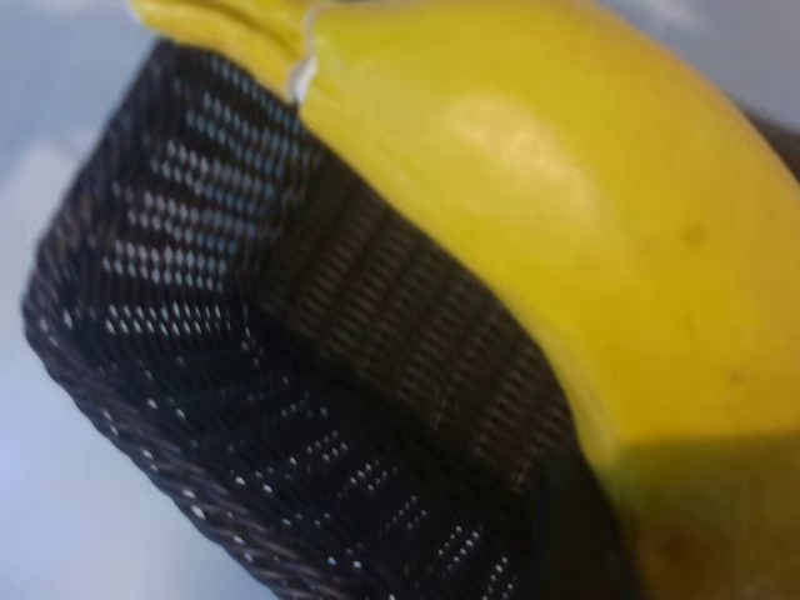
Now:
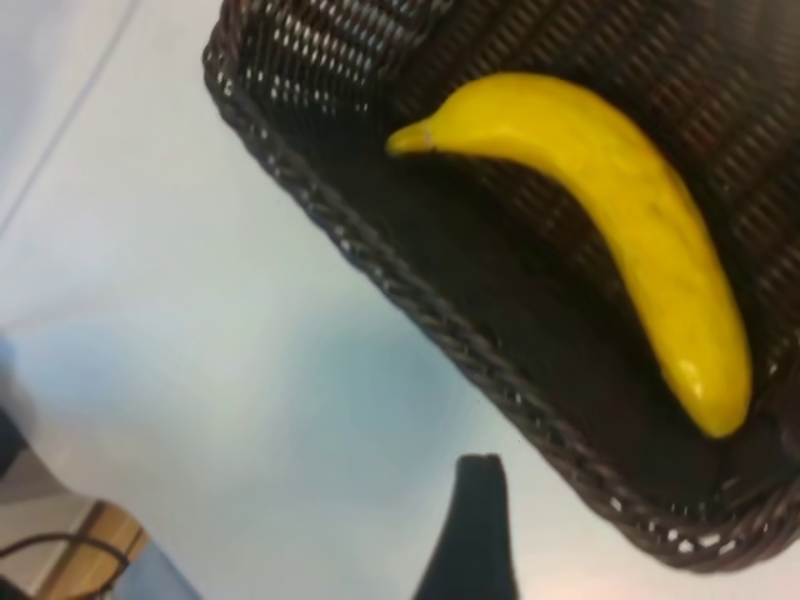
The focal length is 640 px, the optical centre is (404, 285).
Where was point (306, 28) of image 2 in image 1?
[140, 248]
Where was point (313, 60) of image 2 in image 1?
[154, 280]
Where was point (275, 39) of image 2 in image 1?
[104, 268]
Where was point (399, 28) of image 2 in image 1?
[249, 224]
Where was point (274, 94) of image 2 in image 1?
[109, 326]
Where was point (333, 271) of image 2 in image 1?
hidden
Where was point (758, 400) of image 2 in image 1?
out of view
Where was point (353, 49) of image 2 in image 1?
[201, 256]
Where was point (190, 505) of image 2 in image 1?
out of view
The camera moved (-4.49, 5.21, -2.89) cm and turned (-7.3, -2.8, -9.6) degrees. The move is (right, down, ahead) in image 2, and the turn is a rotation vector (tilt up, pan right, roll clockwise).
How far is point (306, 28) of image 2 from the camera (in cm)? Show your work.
Match in image 1: (140, 248)
Lens distortion: small
With the camera's turn undone = (140, 248) rotated by (7.3, 2.8, 9.6) degrees = (188, 126)
Parallax in x = 188 - 306 = -118 px
Pixels from centre = 188 - 404 = -216 px
Depth = (focal length * move right - pixels from centre * move ahead) / parallax = (640 * (-4.49) - (-216) * (-2.89)) / (-118) = (-2873.6 - 624.24) / (-118) = -3497.84 / (-118) = 29.6 cm
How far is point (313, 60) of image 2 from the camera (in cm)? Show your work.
Match in image 1: (154, 280)
Lens distortion: small
With the camera's turn undone = (154, 280) rotated by (7.3, 2.8, 9.6) degrees = (197, 160)
Parallax in x = 197 - 313 = -116 px
Pixels from centre = 197 - 404 = -207 px
Depth = (focal length * move right - pixels from centre * move ahead) / parallax = (640 * (-4.49) - (-207) * (-2.89)) / (-116) = (-2873.6 - 598.23) / (-116) = -3471.83 / (-116) = 29.9 cm
